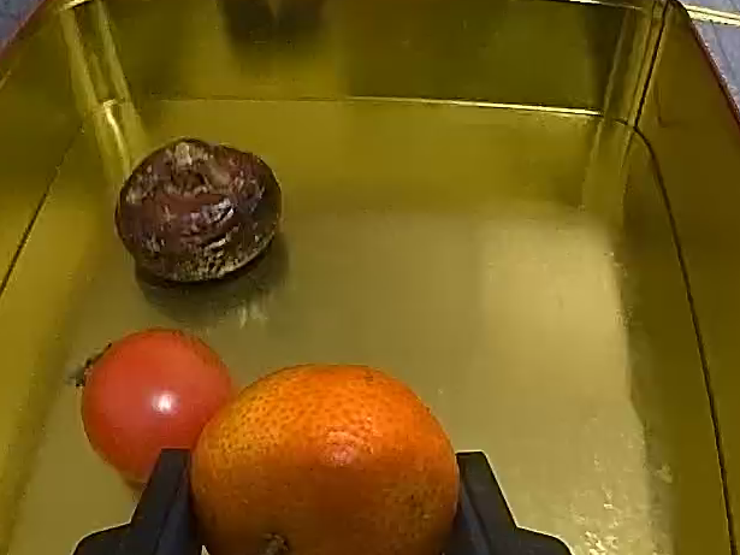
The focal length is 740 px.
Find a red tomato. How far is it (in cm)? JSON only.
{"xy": [151, 388], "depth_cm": 13.3}
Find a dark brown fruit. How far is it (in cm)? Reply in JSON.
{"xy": [197, 208], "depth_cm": 16.7}
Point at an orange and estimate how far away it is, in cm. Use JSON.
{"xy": [325, 485], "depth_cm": 9.6}
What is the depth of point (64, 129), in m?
0.205
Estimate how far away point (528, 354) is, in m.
0.165
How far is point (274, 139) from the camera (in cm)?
21.3
